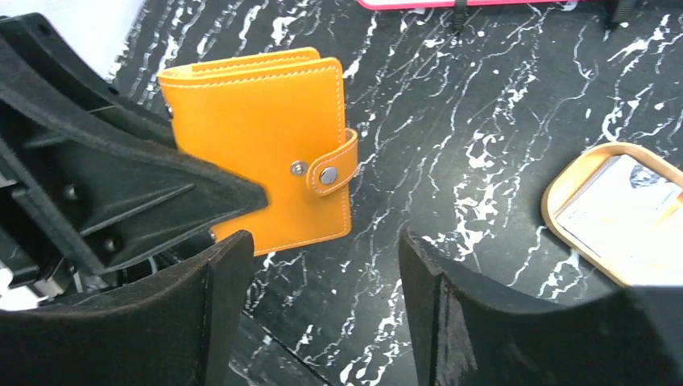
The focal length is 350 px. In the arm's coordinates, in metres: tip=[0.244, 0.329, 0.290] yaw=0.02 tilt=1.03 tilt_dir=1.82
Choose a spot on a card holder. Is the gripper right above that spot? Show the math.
Card holder: pixel (257, 104)
Going straight down, the gripper lands at: (414, 236)
Gap right in the picture ≈ -0.024 m
Gap up in the picture ≈ 0.056 m
Picture right, in the arm's axes = (cos(yaw), sin(yaw)) = (cos(0.02), sin(0.02)) = (1.000, 0.020)
Picture up, in the arm's axes = (-sin(yaw), cos(yaw)) = (-0.020, 1.000)
Move = gap right × picture right + gap up × picture up = -0.024 × (1.000, 0.020) + 0.056 × (-0.020, 1.000) = (-0.025, 0.056) m
Goal = tip + move = (0.244, 0.329) + (-0.025, 0.056) = (0.219, 0.385) m
Length of the move = √((-0.025)² + 0.056²) = 0.061 m
Lined up (within 0.02 m)? 0.061 ≥ 0.02, so no
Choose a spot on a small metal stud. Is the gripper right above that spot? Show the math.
Small metal stud: pixel (328, 176)
Going straight down, the gripper lands at: (414, 236)
Gap right in the picture ≈ -0.004 m
Gap up in the picture ≈ 0.029 m
Picture right, in the arm's axes = (cos(yaw), sin(yaw)) = (cos(0.02), sin(0.02)) = (1.000, 0.020)
Picture up, in the arm's axes = (-sin(yaw), cos(yaw)) = (-0.020, 1.000)
Move = gap right × picture right + gap up × picture up = -0.004 × (1.000, 0.020) + 0.029 × (-0.020, 1.000) = (-0.005, 0.029) m
Goal = tip + move = (0.244, 0.329) + (-0.005, 0.029) = (0.239, 0.358) m
Length of the move = √((-0.005)² + 0.029²) = 0.029 m
Lined up (within 0.02 m)? 0.029 ≥ 0.02, so no
